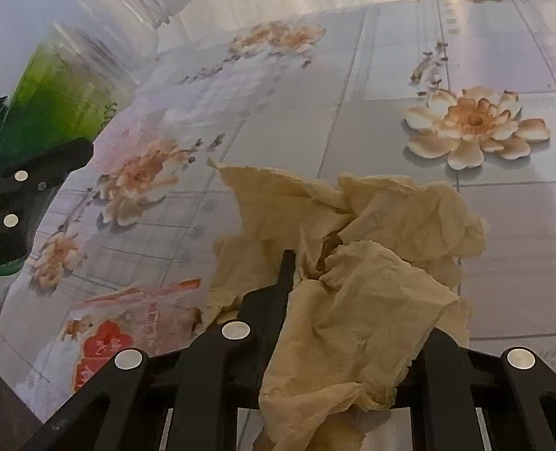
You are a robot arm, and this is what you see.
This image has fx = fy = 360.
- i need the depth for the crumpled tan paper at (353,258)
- approx. 9.5 centimetres
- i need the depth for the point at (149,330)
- approx. 22.6 centimetres
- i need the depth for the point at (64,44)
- approx. 12.6 centimetres
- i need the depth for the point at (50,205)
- approx. 39.4 centimetres
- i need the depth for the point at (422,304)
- approx. 7.3 centimetres
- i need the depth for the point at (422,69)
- approx. 28.1 centimetres
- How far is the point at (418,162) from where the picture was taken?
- approx. 22.5 centimetres
